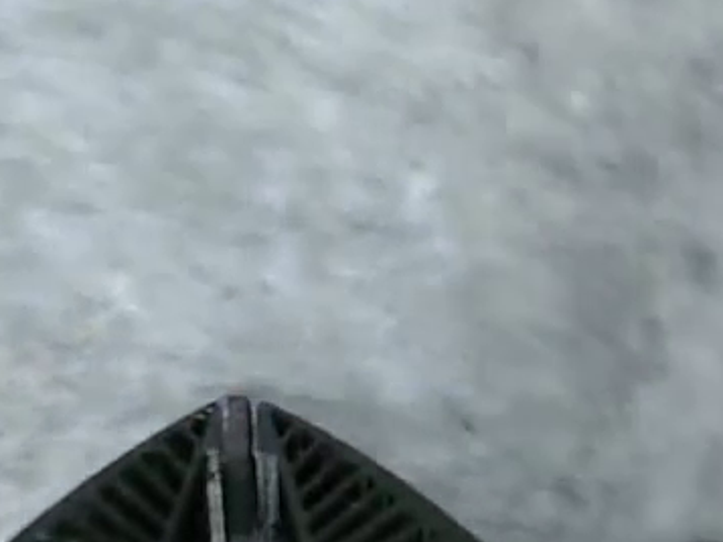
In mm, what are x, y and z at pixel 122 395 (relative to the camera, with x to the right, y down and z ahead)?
(-31, 16, 118)

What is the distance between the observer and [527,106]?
131 millimetres

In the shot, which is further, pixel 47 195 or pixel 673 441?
pixel 673 441

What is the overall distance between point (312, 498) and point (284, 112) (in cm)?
5.1

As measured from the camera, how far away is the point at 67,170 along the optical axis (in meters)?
0.116

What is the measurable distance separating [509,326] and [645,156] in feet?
0.104

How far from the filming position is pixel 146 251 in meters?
0.118

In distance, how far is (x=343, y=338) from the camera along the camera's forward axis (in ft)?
0.410

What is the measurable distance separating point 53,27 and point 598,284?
3.24 inches

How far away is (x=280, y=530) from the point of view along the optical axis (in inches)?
4.39

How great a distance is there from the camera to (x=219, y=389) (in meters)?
0.121

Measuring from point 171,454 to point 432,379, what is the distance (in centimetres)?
3.8

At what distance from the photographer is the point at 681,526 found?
137 millimetres

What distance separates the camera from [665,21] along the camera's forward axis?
136 mm

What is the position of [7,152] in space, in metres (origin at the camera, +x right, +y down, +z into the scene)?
(-0.045, -0.015, 0.114)

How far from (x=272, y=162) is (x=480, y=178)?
0.097ft

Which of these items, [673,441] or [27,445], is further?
[673,441]

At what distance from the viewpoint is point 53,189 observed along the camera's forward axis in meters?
0.115

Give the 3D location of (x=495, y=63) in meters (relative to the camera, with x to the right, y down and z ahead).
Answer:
(0.018, -0.029, 0.130)

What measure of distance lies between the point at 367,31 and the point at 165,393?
0.056 metres
